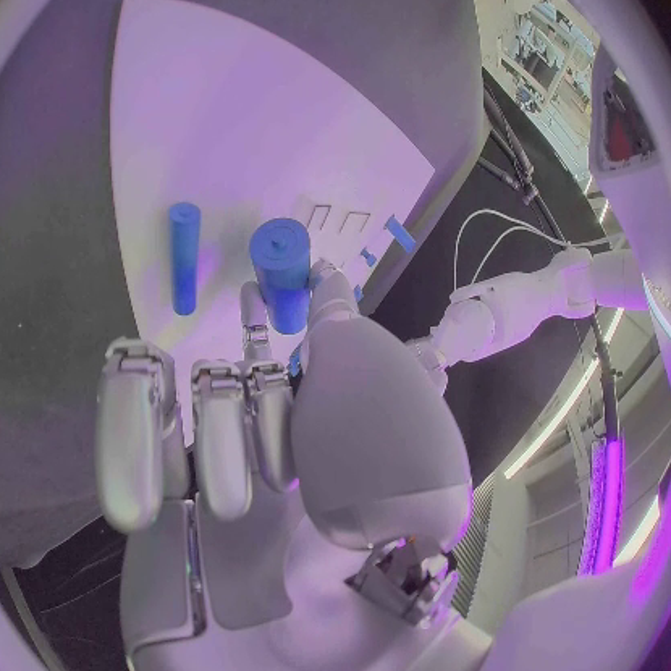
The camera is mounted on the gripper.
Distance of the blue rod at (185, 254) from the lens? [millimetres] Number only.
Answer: 77
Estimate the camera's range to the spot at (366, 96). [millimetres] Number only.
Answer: 111
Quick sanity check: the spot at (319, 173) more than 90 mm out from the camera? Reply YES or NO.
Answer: YES
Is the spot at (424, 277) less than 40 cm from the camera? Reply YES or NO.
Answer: NO
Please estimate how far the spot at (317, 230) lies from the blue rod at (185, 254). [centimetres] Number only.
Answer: 11.5
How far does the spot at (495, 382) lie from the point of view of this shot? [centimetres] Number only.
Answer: 87.8
